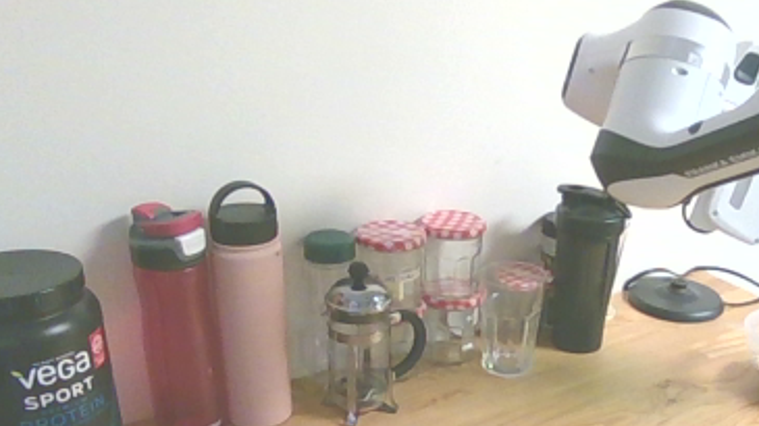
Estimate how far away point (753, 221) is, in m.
0.84
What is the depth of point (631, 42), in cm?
71.0
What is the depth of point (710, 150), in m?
0.61
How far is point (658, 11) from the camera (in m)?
0.69
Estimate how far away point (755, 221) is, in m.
0.84
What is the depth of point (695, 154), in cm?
62.1
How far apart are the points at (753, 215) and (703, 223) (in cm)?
5.0
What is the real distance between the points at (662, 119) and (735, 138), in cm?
10.2
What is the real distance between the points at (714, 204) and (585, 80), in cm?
18.8
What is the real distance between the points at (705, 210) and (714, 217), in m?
0.01
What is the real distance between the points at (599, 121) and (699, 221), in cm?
15.3
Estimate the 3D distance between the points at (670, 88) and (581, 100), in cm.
12.1
